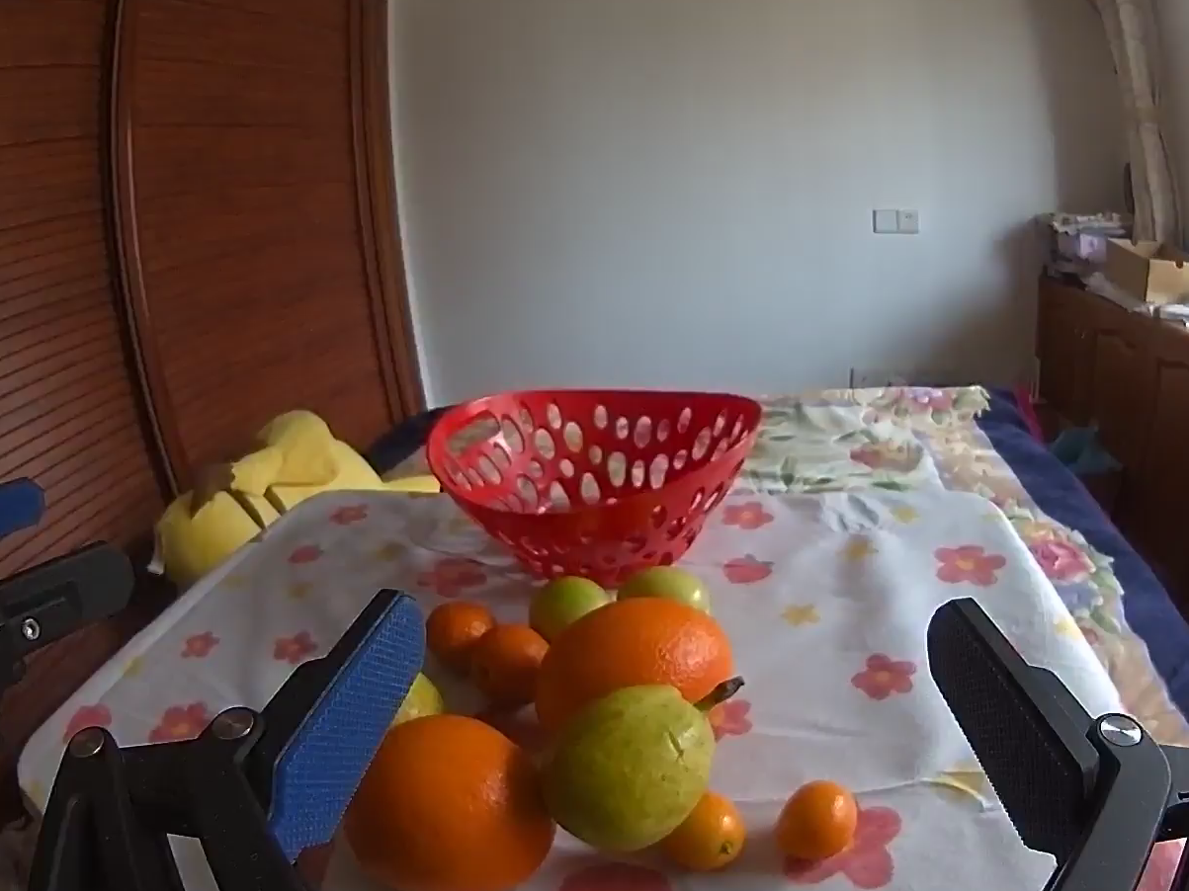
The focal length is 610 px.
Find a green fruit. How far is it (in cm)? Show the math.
Position in the image: (656, 579)
Edge pixels: (628, 579), (708, 593)
Apparent span = √((708 − 628)² + (593 − 579)²) = 81 px
True span ≈ 4.7 cm
Depth = focal length × true span / apparent span = 610 × 4.7 / 81 = 35.4 cm
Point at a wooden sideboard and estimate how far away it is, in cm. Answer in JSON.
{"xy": [1173, 414], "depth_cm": 119.7}
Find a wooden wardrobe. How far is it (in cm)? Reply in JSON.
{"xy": [196, 174], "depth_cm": 74.5}
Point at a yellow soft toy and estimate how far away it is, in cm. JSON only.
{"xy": [239, 499], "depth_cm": 66.4}
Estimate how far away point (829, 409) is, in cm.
144.5
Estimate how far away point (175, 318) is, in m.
0.744
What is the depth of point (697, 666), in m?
0.252
